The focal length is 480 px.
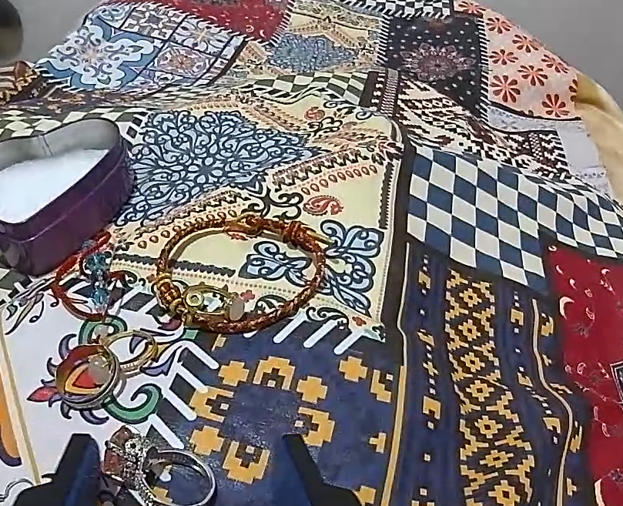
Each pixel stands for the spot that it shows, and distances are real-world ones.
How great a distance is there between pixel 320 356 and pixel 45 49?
1.772 metres

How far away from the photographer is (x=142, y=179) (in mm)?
268

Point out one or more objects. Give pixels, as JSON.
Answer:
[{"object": "bed", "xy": [604, 300]}]

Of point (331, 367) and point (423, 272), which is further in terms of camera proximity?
point (423, 272)

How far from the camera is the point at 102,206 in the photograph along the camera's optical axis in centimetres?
23.0

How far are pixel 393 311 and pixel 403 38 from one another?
571mm

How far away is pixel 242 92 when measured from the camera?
0.347 metres

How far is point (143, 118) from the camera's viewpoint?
0.980ft

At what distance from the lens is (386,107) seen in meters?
0.386

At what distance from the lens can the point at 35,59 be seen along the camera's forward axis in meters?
1.466

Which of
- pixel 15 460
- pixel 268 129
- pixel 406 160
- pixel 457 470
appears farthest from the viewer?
pixel 268 129

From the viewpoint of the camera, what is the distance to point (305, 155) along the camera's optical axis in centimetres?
25.8

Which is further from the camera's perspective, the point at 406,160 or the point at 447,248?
the point at 406,160

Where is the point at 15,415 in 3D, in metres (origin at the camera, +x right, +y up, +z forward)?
(-0.088, -0.048, 0.117)

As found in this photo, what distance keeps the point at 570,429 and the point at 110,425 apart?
15.6 centimetres

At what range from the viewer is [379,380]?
0.478 feet

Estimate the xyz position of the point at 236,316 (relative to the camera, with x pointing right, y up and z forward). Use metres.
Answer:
(-0.025, -0.021, 0.158)

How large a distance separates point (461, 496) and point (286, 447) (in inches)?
2.10
